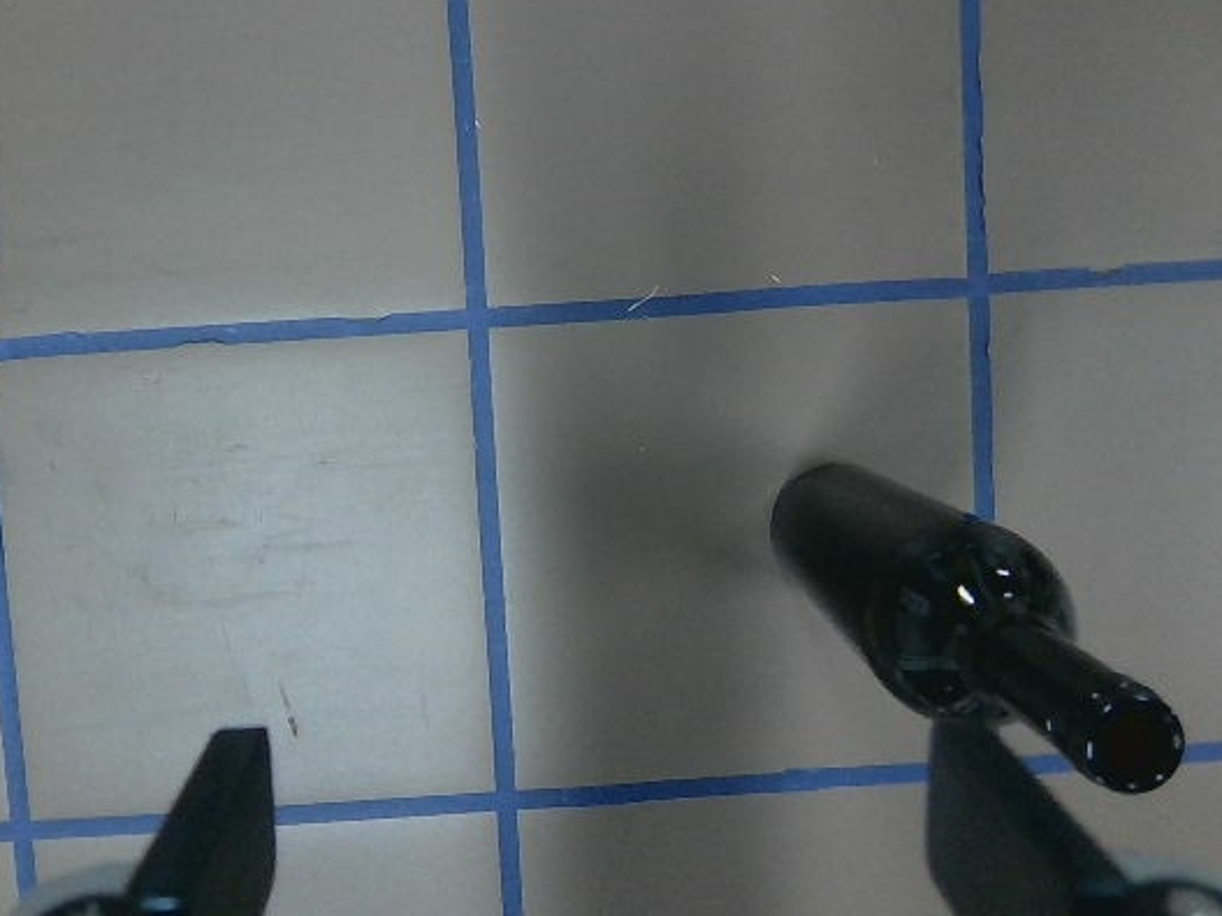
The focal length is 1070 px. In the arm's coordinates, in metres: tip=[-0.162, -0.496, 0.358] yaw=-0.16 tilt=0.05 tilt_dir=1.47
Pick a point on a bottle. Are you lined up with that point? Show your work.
Bottle: at (958, 615)
Going straight down, the gripper lands at: (538, 441)
Gap right in the picture ≈ 0.132 m
Gap up in the picture ≈ -0.036 m
Picture right, in the arm's axes = (cos(yaw), sin(yaw)) = (cos(-0.16), sin(-0.16)) = (0.987, -0.159)
Picture up, in the arm's axes = (-sin(yaw), cos(yaw)) = (0.159, 0.987)
Move = gap right · picture right + gap up · picture up = 0.132 · (0.987, -0.159) + (-0.036) · (0.159, 0.987) = (0.125, -0.057) m
New position = tip + move = (-0.162, -0.496) + (0.125, -0.057) = (-0.037, -0.553) m
Length of the move = √(0.125² + (-0.057)²) = 0.137 m
Lined up (within 0.02 m)? 0.137 ≥ 0.02, so no
